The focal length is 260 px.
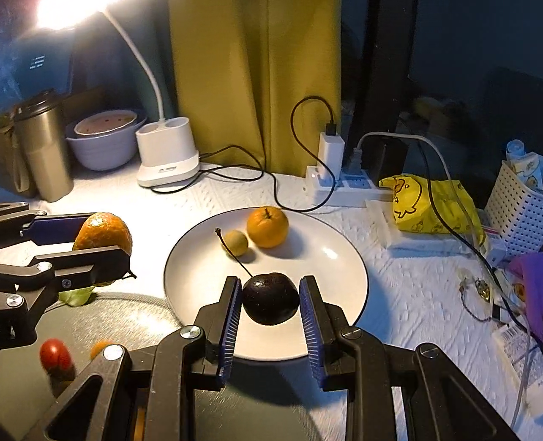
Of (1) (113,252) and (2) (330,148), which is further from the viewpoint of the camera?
(2) (330,148)

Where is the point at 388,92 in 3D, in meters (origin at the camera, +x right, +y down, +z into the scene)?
(0.180, -0.196, 0.338)

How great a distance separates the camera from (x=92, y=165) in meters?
0.355

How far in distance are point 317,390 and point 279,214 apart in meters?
0.164

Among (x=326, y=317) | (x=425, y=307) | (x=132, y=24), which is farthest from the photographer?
(x=132, y=24)

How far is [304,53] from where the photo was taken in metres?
0.279

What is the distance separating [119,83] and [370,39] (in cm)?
46.3

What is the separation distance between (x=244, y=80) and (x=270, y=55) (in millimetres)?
49

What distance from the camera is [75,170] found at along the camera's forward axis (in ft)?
1.255

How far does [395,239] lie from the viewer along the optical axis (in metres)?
0.270

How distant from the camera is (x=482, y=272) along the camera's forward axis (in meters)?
0.242

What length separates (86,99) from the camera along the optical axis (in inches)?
15.10

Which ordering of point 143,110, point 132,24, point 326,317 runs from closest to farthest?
1. point 326,317
2. point 132,24
3. point 143,110

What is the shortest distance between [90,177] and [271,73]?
34.3 centimetres

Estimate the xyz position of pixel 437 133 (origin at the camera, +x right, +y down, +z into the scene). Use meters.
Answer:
(0.322, -0.167, 0.412)

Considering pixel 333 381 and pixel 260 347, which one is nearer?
pixel 333 381

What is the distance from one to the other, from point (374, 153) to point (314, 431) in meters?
0.333

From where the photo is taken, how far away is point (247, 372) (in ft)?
0.550

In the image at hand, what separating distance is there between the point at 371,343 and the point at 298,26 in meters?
0.333

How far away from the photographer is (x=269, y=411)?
0.144 meters

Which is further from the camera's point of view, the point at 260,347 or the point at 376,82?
the point at 376,82

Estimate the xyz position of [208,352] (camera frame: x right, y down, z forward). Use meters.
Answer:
(-0.019, 0.041, 0.072)

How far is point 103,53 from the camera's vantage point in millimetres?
355
